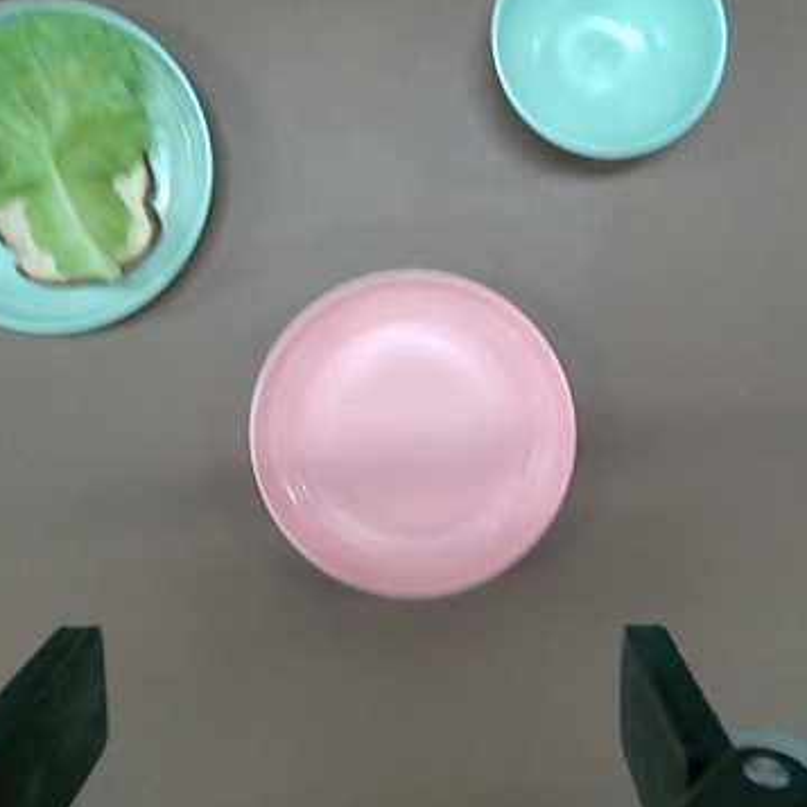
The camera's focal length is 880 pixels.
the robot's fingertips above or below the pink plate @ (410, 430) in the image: below
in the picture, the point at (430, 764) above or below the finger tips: below
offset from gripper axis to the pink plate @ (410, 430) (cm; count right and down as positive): 0.3, 4.5
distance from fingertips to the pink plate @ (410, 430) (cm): 39.3
